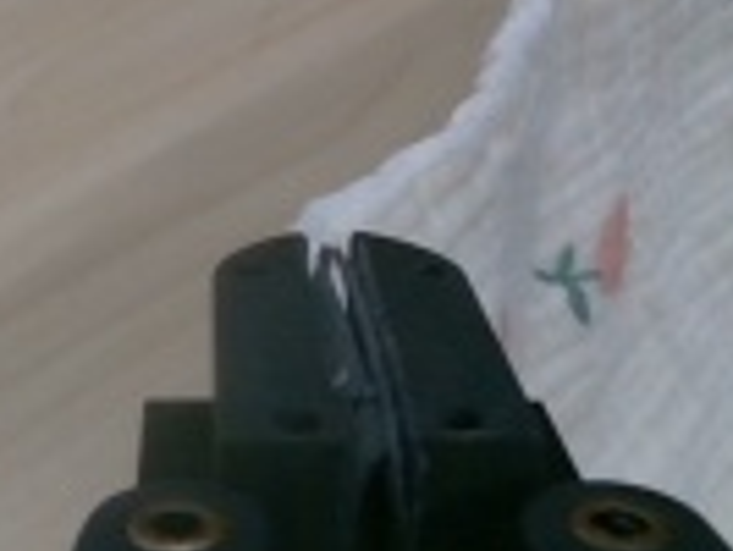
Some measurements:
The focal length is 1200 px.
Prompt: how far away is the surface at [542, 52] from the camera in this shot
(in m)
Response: 0.198 metres

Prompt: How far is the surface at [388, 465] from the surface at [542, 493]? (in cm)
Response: 1.2 centimetres

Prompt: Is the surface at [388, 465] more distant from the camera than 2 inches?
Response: Yes

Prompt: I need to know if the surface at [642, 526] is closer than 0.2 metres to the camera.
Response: Yes

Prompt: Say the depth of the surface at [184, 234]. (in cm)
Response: 27.2 centimetres

